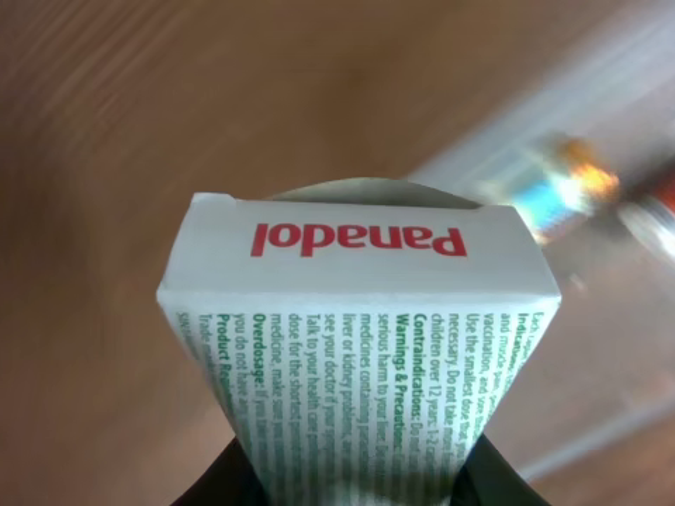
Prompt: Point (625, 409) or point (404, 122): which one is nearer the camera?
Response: Point (404, 122).

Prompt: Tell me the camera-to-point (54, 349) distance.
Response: Around 12.2 inches.

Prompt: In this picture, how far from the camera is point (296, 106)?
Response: Around 9.7 inches.

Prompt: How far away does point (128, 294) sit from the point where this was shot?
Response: Around 11.5 inches.

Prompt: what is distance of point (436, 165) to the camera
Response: Around 9.9 inches.

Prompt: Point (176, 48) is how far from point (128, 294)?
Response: Around 5.9 inches.

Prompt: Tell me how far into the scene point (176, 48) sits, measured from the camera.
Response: Around 9.5 inches.

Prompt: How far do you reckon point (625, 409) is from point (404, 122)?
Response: Around 9.7 inches.

